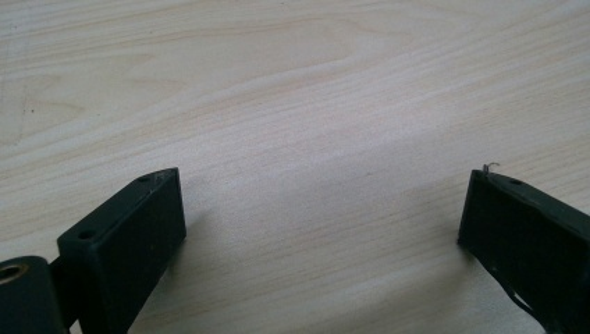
* **pixel (553,86) distance from viewpoint:** 12.2 cm
* **range to pixel (39,99):** 12.0 cm
* **camera depth of pixel (21,170):** 10.5 cm
* **more distant of pixel (344,49) / pixel (423,180):** Pixel (344,49)
* **estimated depth of pixel (283,16):** 14.3 cm
* **pixel (501,95) depth:** 12.0 cm
* **dist pixel (344,49) to pixel (39,99):** 12.7 cm
* **3D distance between pixel (21,170) and pixel (423,180):** 14.0 cm
